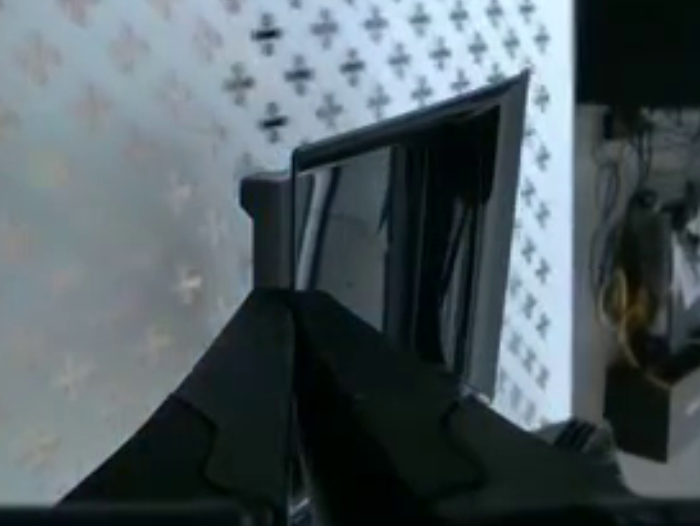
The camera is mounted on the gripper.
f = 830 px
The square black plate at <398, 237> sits 136 mm from the camera.
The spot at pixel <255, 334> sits 91 mm from the camera.
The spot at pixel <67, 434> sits 127 mm from the camera.
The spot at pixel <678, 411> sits 2945 mm from the camera.
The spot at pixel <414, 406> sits 76 mm from the camera.
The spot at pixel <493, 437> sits 71 mm from the camera.
